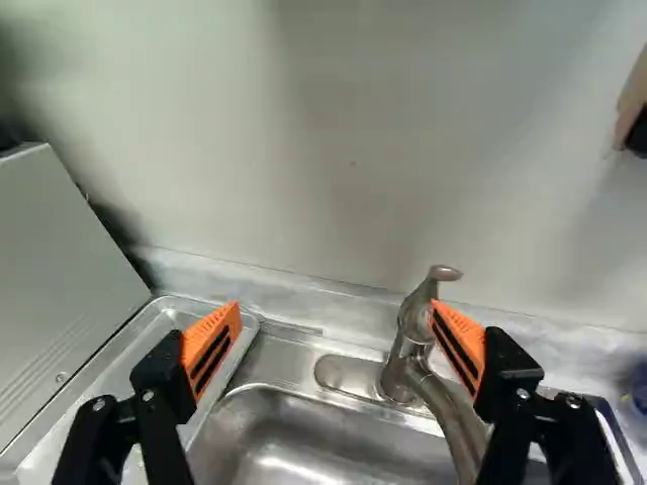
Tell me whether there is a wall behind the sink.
Yes, a pale wall.
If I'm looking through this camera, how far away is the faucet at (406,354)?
roughly 281 millimeters
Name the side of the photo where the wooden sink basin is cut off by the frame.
The bottom, but the basin is metal.
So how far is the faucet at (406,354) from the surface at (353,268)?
roughly 151 millimeters
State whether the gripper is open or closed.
Open.
